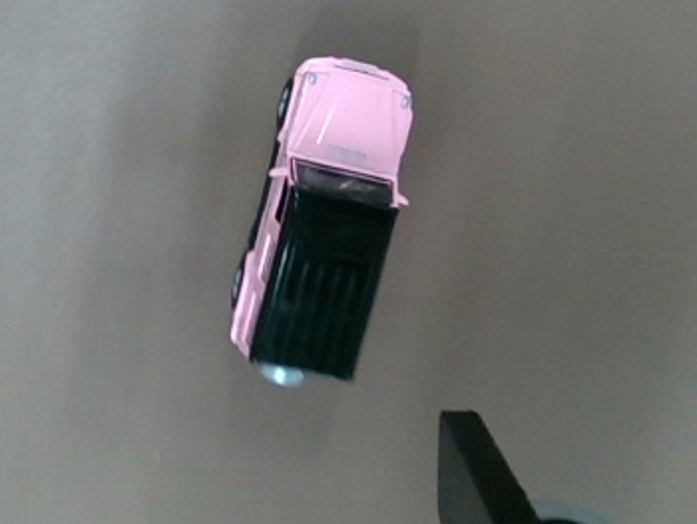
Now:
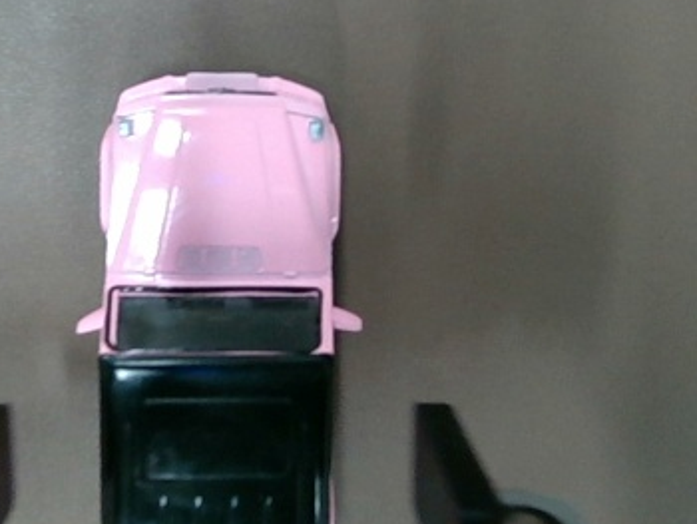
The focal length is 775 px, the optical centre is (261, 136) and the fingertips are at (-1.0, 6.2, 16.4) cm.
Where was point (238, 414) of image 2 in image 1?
[347, 225]
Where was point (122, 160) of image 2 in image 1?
[306, 95]
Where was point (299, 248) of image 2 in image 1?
[385, 159]
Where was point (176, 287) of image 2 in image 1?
[324, 165]
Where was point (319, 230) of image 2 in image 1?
[395, 152]
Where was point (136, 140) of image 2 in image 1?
[316, 87]
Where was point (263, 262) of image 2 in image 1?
[367, 161]
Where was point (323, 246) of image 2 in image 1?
[395, 160]
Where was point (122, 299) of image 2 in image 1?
[299, 165]
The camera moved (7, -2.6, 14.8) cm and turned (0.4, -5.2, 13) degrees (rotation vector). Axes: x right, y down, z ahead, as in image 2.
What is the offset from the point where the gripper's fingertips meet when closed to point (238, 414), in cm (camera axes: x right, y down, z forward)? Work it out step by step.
Same point in image 1: (347, 225)
Lens distortion: small
With the camera's turn undone = (347, 225) rotated by (-0.4, 5.2, -13) degrees = (437, 202)
Parallax in y = 202 - 414 = -212 px
Pixels from centre = 202 - 136 = 66 px
Depth = (focal length * move down - pixels from centre * move ahead) / parallax = (775 * (-2.6) - 66 * 14.8) / (-212) = (-2015 - 976.8) / (-212) = -2991.8 / (-212) = 14.1 cm
Right of the camera = (x - centre x) * depth / focal length = (238 - 261) * 14.1 / 775 = -0.4 cm
Down from the camera = (y - centre y) * depth / focal length = (414 - 136) * 14.1 / 775 = 5.1 cm
Offset = (right, down, depth) - fingertips = (-0.4, 5.1, 14.1) - (-1.0, 6.2, 16.4) = (0.6, -1.1, -2.3) cm
Between the fingers? maybe
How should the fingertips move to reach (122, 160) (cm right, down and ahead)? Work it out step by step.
Same point in image 1: (306, 95)
Lens distortion: small
With the camera's turn undone = (306, 95) rotated by (-0.4, 5.2, -13) degrees = (367, 83)
Parallax in x = 367 - 122 = 245 px
Pixels from centre = 367 - 261 = 106 px
Depth = (focal length * move right - pixels from centre * move ahead) / parallax = (775 * 7 - 106 * 14.8) / 245 = (5425 - 1568.8) / 245 = 3856.2 / 245 = 15.7 cm
Right of the camera = (x - centre x) * depth / focal length = (122 - 261) * 15.7 / 775 = -2.8 cm
Down from the camera = (y - centre y) * depth / focal length = (160 - 136) * 15.7 / 775 = 0.5 cm
Offset = (right, down, depth) - fingertips = (-2.8, 0.5, 15.7) - (-1.0, 6.2, 16.4) = (-1.8, -5.7, -0.7) cm
Between the fingers? no
